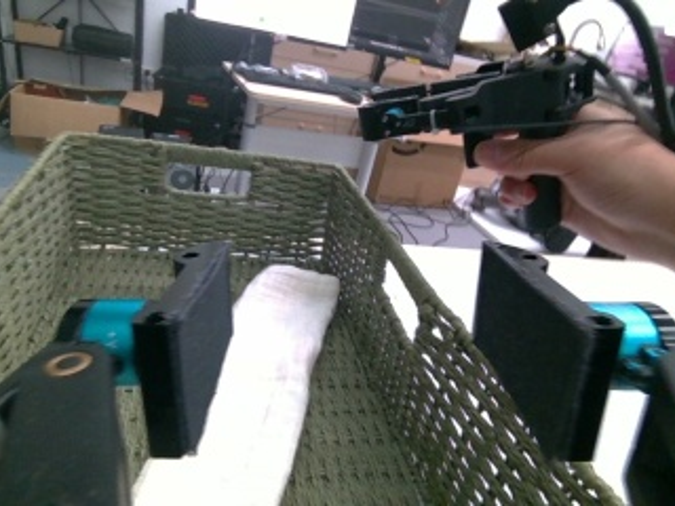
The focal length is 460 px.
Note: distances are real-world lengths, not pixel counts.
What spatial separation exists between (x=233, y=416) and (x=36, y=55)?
3.272m

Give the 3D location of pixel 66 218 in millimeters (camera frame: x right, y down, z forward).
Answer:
(-238, -31, 386)

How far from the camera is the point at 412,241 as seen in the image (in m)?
2.356

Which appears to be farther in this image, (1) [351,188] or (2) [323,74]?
(2) [323,74]

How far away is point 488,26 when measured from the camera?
298.3 cm

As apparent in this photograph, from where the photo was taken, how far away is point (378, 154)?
261.3 centimetres

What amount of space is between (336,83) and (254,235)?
151.0 centimetres

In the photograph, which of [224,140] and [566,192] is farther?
[224,140]

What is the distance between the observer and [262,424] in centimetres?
29.0

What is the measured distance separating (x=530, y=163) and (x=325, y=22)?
1676 mm

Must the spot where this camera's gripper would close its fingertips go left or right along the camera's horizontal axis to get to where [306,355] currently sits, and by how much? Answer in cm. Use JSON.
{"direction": "left", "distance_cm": 2.7}

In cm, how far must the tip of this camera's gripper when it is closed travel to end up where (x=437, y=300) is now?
16.7

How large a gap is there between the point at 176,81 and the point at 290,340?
2.666 metres

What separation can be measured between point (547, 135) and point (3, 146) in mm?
2790

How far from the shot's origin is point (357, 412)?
33.3 cm

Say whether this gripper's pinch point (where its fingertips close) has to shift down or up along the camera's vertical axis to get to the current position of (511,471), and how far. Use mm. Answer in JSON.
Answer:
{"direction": "down", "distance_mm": 92}

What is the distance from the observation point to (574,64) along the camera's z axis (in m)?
0.257

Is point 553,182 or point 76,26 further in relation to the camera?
point 76,26

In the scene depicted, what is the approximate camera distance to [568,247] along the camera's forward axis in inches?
100.98

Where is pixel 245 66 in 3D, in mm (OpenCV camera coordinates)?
(-353, -713, 1727)

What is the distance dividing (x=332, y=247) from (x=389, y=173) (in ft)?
7.335

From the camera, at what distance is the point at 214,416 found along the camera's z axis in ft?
0.950

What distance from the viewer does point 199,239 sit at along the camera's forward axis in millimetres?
464

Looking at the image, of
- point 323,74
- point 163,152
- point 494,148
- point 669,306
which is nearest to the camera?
point 494,148

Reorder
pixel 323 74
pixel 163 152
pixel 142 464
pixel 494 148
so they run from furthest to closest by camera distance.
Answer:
pixel 323 74 > pixel 163 152 > pixel 494 148 > pixel 142 464

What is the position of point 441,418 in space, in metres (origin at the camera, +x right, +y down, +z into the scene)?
(0.059, 0.094, 0.263)

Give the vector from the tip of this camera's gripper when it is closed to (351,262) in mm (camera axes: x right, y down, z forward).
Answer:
(9, 1, 300)
